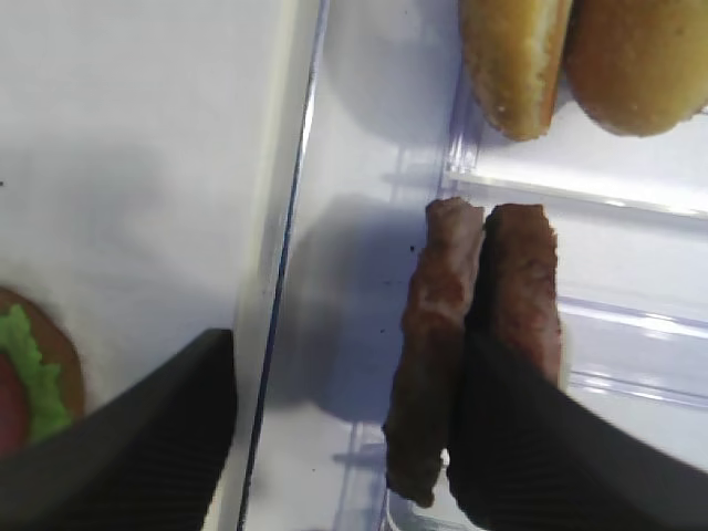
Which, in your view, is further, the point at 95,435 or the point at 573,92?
the point at 573,92

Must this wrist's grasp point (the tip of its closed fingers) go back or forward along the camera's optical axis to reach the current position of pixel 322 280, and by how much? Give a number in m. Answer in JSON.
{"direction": "forward", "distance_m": 0.100}

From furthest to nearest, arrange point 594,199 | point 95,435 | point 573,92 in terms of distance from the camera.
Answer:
point 594,199, point 573,92, point 95,435

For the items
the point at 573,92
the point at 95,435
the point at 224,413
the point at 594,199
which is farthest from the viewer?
the point at 594,199

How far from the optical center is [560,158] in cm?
21.0

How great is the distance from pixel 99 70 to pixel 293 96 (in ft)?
0.263

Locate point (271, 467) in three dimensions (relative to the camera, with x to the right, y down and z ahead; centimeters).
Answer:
(-3.6, 9.3, 23.2)

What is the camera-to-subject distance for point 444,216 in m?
0.139

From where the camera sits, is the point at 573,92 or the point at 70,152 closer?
the point at 573,92

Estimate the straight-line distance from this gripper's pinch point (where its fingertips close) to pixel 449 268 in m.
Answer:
0.032

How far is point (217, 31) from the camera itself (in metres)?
0.214

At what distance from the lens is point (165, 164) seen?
0.221 meters

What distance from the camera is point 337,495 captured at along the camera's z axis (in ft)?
0.756

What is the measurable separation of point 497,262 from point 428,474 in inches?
2.13

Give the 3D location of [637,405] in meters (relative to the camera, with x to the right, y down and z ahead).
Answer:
(0.111, 0.062, 0.216)

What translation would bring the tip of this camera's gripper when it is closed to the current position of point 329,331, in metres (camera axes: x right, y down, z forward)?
(-0.011, 0.009, 0.102)

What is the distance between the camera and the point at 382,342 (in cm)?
22.3

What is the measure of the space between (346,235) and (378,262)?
0.057 ft

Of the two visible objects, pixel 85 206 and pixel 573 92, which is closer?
pixel 573 92

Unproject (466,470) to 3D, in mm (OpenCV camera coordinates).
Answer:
(23, 48, 117)

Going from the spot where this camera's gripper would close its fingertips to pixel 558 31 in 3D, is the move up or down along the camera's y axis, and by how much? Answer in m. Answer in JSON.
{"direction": "up", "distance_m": 0.076}

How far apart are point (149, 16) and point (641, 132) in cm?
18.4

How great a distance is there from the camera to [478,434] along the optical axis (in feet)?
0.361

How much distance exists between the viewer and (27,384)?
0.688 ft

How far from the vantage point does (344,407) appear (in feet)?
0.744

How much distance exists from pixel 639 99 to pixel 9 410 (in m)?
0.236
